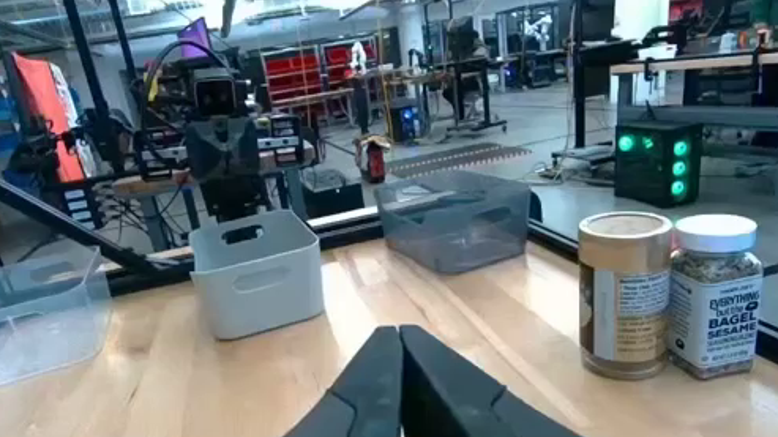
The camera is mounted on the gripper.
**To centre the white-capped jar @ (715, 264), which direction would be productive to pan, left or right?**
right

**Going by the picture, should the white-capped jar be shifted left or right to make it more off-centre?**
right

